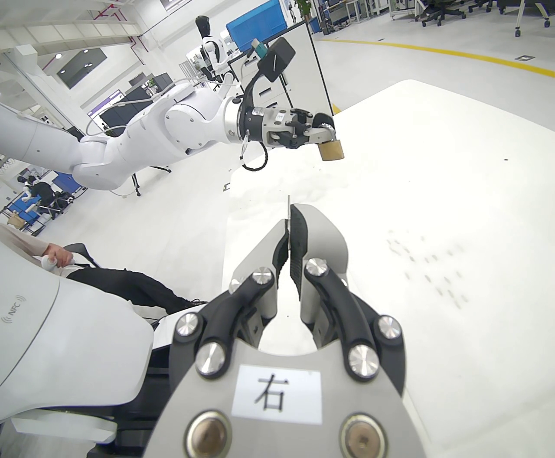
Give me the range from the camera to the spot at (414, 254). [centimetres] about 25.7 cm
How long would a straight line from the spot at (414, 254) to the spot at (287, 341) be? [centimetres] about 19.4 cm
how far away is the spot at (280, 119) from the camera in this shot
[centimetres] about 34.3 cm
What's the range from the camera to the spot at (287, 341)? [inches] about 10.4 in
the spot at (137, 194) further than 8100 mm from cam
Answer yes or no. no
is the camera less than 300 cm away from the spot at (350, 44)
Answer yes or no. no
